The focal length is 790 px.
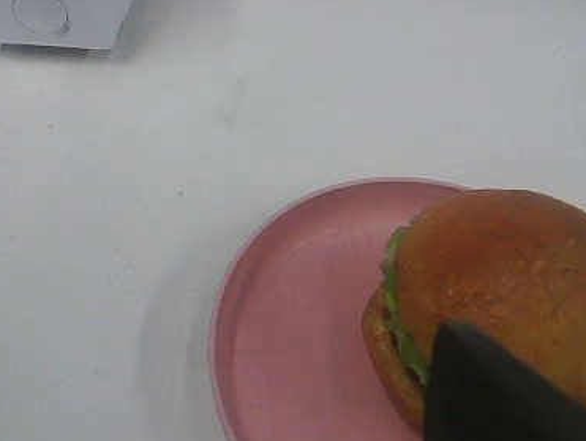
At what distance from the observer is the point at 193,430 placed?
0.37m

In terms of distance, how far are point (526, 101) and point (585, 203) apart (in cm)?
8.5

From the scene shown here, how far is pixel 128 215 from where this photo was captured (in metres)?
0.44

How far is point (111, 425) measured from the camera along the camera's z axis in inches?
14.33

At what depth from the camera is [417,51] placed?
0.55m

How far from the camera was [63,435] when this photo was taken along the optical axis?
36.0 cm

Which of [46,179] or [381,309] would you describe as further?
[46,179]

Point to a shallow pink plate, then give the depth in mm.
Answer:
(299, 403), 371 mm

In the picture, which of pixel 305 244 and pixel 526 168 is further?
pixel 526 168

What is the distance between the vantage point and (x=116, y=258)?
423 millimetres

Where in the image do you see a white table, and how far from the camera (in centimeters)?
[101,198], 44.9 centimeters

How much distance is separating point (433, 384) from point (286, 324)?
27.2 centimetres

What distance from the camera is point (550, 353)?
300mm

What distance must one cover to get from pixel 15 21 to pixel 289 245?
0.803 ft

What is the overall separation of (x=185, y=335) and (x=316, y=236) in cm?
8.7

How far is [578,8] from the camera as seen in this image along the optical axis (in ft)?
1.94

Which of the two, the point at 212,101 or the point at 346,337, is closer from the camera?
the point at 346,337

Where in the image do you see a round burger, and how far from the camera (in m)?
[528,293], 0.305 m

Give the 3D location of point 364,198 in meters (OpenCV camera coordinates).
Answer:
(0.038, -0.012, 0.431)

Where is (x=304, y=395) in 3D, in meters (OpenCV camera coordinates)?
(0.005, 0.081, 0.374)
